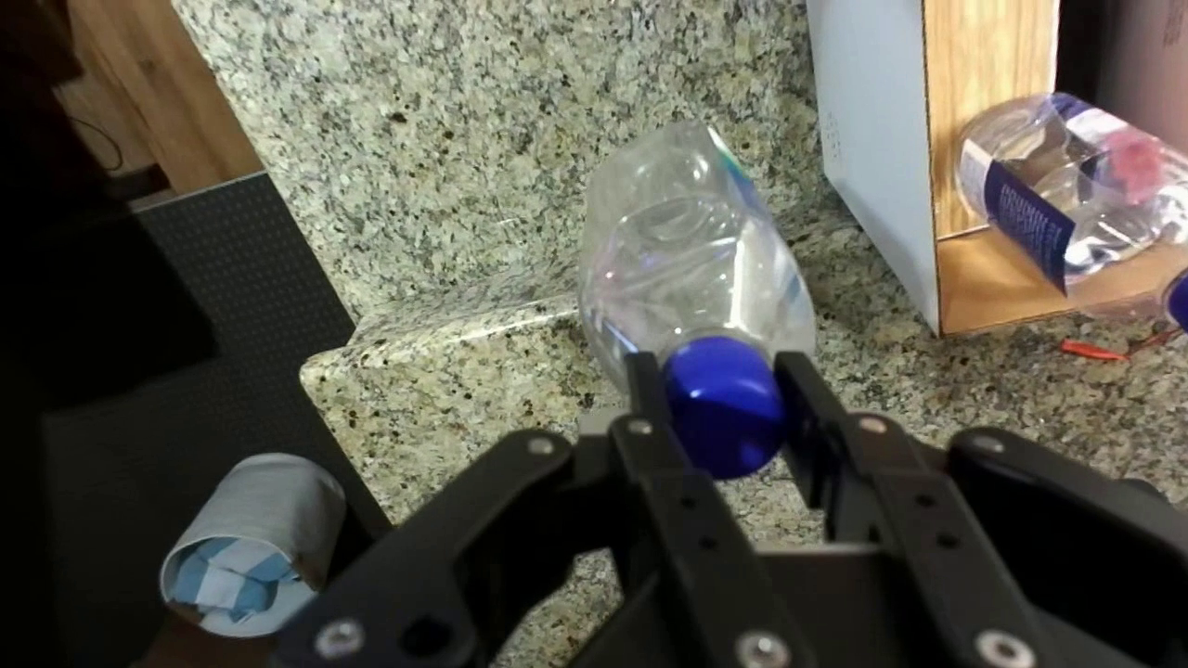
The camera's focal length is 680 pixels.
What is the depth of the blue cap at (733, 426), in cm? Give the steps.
Actual size ≈ 3.4 cm
Edges: (698, 339), (752, 473)
Apparent size = √((752 - 698)² + (473 - 339)²) = 144 px
Depth = focal length × actual size / apparent size = 680 × 3.4 / 144 = 16.1 cm
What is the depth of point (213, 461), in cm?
190.7
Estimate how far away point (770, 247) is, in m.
0.194
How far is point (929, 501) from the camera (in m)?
0.097
